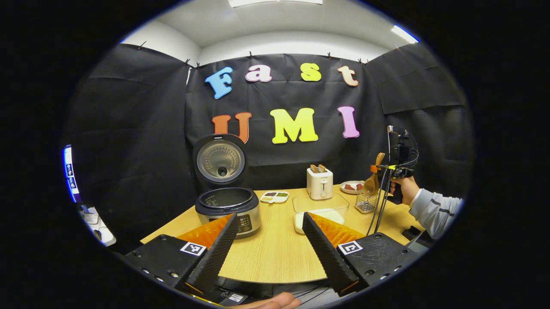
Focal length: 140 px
Input: What depth does the camera see the point at column 175, row 106 at?
(A) 0.824 meters (B) 1.660 meters (C) 6.736 meters (D) 3.344 meters
Output: (A) 0.824 meters
Input: What's the camera's distance to the point at column 303, row 258?
(A) 0.270 meters (B) 0.191 meters (C) 0.135 meters (D) 0.096 meters
Output: (A) 0.270 meters
Input: How far is the point at column 252, row 128 from me, looking through this camera?
(A) 1.007 meters (B) 0.498 meters
Output: (A) 1.007 meters
Input: depth from camera for the point at column 299, row 165
(A) 1.004 meters (B) 2.553 meters (C) 1.601 meters (D) 4.071 meters
Output: (A) 1.004 meters
Input: nearer the camera? the point at column 216, row 174 or the point at column 383, row 143
(A) the point at column 383, row 143 (B) the point at column 216, row 174
Output: (B) the point at column 216, row 174
Input: Depth estimate for the point at column 192, row 146, please.
(A) 1.749 meters (B) 3.160 meters (C) 0.968 meters
Output: (C) 0.968 meters
Input: how far between the point at column 192, row 146 and the point at column 299, row 165
(A) 0.867 meters (B) 3.988 meters (C) 1.859 meters
Output: (A) 0.867 meters
